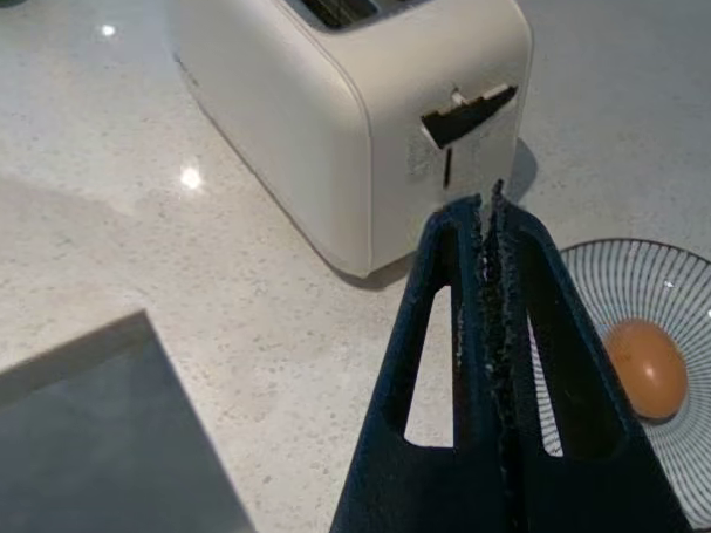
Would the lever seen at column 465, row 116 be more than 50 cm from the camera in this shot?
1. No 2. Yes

1.

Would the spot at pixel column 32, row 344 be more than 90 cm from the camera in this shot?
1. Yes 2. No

2.

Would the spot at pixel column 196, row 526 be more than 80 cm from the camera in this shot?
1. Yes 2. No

1.

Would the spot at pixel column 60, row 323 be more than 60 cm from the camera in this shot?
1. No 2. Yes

1.

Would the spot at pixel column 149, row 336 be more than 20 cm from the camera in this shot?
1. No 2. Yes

2.

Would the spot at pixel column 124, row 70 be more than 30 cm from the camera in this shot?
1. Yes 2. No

1.

